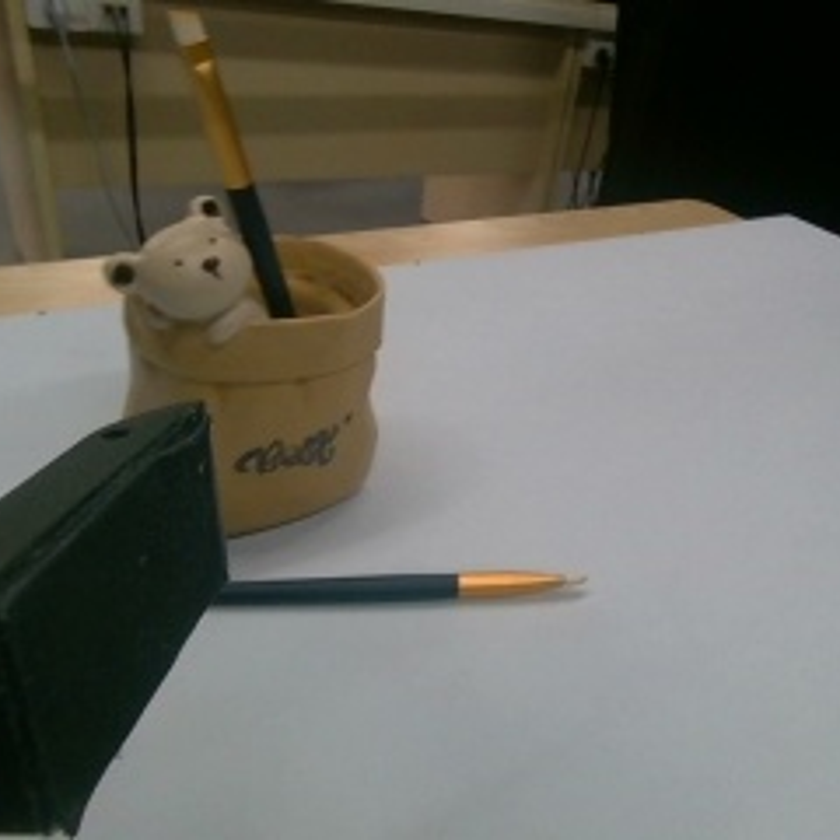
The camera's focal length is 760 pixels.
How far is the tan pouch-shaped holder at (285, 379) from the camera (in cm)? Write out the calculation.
Physical span: about 7.0 cm
Edges: (130, 391), (368, 382)
Apparent span = sqrt((368 - 130)^2 + (391 - 382)^2) = 238 px
Depth = focal length * physical span / apparent span = 760 * 7.0 / 238 = 22.4 cm
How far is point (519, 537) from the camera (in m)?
0.273
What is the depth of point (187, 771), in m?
0.182
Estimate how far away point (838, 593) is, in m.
0.275
